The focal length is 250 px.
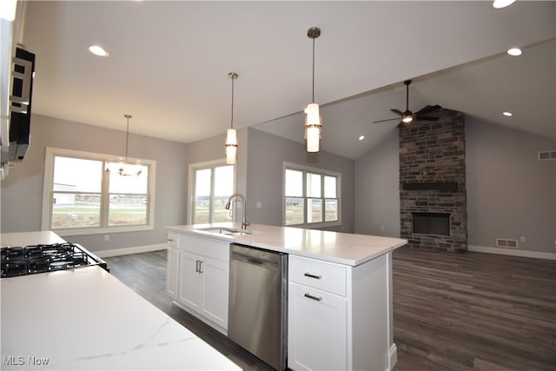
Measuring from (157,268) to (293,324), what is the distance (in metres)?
3.31

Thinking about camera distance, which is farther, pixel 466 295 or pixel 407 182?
pixel 407 182

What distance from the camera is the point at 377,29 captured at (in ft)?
7.04

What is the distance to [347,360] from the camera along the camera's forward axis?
143 cm

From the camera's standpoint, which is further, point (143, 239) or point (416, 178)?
point (416, 178)

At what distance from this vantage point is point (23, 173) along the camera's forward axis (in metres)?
4.18

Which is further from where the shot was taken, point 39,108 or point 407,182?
point 407,182

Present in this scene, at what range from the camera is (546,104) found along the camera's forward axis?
3721 millimetres

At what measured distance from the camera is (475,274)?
4031 millimetres

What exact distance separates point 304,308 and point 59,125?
17.8 ft

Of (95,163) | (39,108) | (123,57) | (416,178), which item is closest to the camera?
(123,57)

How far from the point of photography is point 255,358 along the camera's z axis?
76.8 inches

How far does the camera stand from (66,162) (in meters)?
4.68

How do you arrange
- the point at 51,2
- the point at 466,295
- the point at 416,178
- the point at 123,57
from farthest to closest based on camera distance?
the point at 416,178 → the point at 466,295 → the point at 123,57 → the point at 51,2

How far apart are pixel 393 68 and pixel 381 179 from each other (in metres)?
5.21

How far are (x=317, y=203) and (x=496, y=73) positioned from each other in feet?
13.9

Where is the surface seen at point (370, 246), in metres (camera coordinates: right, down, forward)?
(0.66, 0.44, 1.79)

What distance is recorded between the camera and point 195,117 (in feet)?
14.5

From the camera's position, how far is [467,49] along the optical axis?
2.38 m

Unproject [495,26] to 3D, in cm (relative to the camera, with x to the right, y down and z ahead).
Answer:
(182, -133, 209)

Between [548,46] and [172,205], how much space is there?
6.67 meters

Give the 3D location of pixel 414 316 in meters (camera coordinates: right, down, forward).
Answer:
(1.44, 1.38, 2.63)

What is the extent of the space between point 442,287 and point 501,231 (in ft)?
11.7
